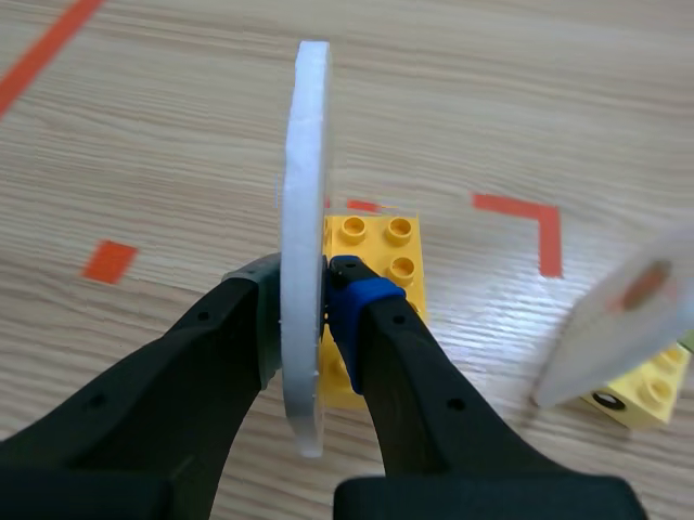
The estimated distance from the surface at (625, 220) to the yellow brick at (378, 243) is 13.7 centimetres.
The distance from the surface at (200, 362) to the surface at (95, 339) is 12.4 centimetres.
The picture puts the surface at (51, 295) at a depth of 18.2 centimetres.
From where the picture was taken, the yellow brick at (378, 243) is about 16.0 centimetres away.
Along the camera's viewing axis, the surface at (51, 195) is 20.8 centimetres out.
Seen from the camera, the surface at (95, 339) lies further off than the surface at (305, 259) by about 9.7 centimetres.
